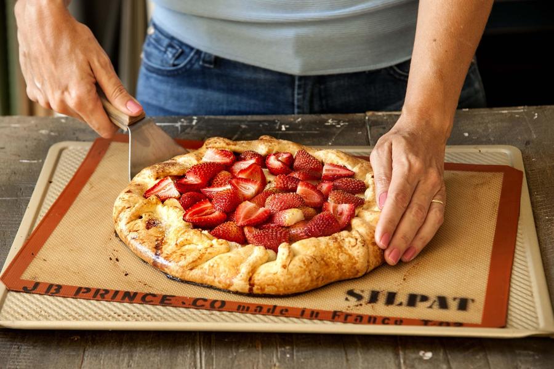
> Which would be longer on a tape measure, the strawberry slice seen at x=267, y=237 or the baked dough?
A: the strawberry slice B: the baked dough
B
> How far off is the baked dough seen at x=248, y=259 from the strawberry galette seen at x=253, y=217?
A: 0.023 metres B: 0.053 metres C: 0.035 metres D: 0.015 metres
B
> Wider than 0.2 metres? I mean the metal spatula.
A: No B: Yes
A
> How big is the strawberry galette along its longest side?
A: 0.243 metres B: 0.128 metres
A
